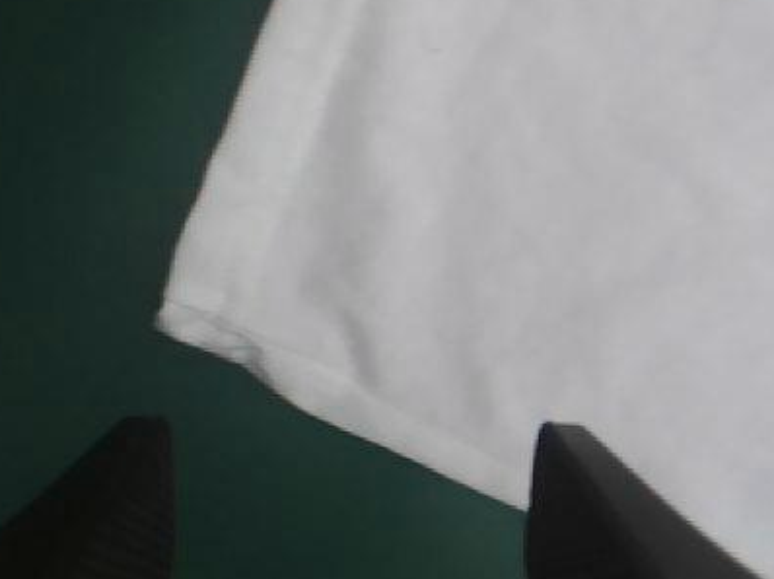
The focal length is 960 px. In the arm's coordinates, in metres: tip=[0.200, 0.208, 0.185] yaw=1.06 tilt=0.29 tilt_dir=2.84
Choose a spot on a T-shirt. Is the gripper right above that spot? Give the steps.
T-shirt: pixel (617, 146)
Where the gripper would land: (373, 340)
Error right in the picture ~ 0.054 m
Error up in the picture ~ 0.047 m
Picture right, in the arm's axes = (cos(yaw), sin(yaw)) = (cos(1.06), sin(1.06)) = (0.489, 0.872)
Picture up, in the arm's axes = (-sin(yaw), cos(yaw)) = (-0.872, 0.489)
Move = error right * picture right + error up * picture up = 0.054 * (0.489, 0.872) + 0.047 * (-0.872, 0.489) = (-0.015, 0.070) m
New position = tip + move = (0.200, 0.208) + (-0.015, 0.070) = (0.185, 0.278) m
Length of the move = sqrt((-0.015)**2 + 0.070**2) = 0.072 m
Lined up (within 0.02 m)? 0.072 >= 0.02, so no
